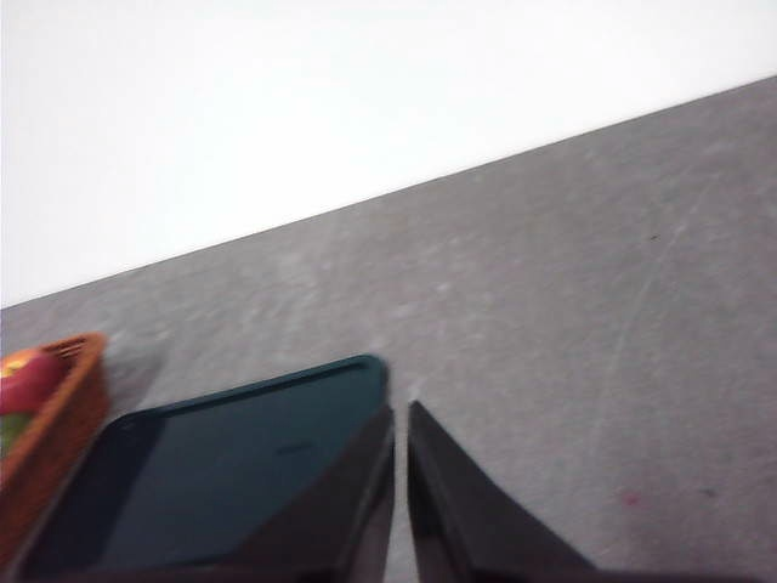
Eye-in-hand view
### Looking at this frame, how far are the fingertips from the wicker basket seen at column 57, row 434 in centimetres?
around 44.7 cm

